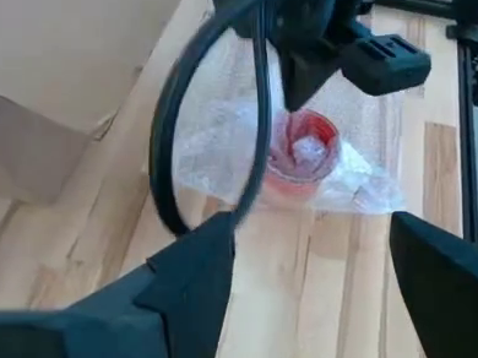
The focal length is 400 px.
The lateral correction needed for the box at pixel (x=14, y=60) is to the left.
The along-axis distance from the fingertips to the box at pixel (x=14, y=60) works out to 15.5 centimeters.
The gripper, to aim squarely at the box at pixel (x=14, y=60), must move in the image up.
